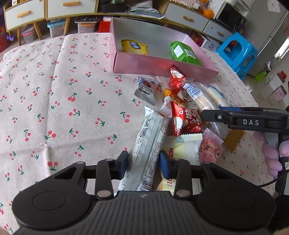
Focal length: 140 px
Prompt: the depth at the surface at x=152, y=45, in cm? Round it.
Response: roughly 33 centimeters

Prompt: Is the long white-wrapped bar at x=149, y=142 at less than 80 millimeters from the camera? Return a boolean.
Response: false

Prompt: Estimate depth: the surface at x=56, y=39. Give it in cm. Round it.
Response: roughly 24 centimeters

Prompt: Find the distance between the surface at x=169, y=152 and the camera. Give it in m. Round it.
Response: roughly 0.16 meters

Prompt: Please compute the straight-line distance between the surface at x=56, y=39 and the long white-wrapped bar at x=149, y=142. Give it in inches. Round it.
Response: roughly 14 inches

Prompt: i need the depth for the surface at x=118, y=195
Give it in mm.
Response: roughly 58 millimeters

